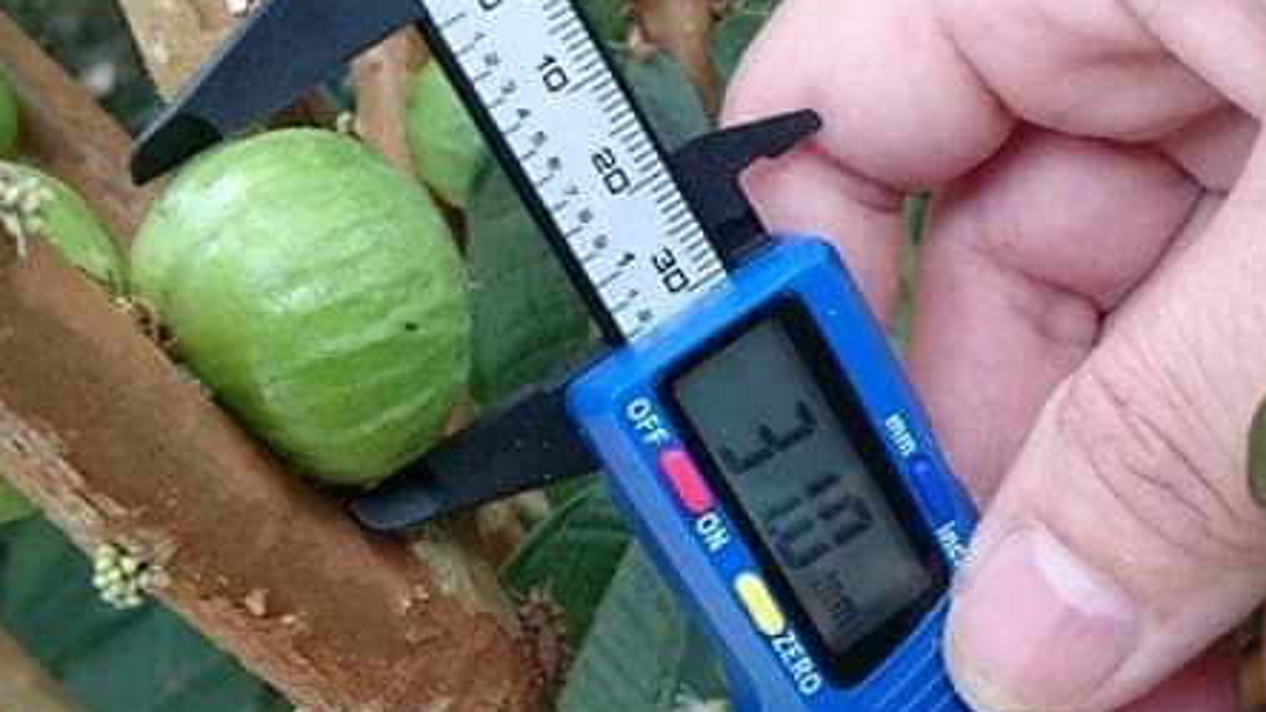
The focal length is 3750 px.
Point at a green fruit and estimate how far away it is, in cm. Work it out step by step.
Position in the image: (312, 298)
Edge pixels: (198, 155), (430, 444)
Apparent size = sqrt((430 - 198)**2 + (444 - 155)**2) = 371 px
Physical size ~ 3.4 cm
Distance = focal length * physical size / apparent size = 3750 * 3.4 / 371 = 34.4 cm
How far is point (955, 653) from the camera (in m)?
0.374
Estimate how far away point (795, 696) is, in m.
0.375
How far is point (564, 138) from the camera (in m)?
0.364
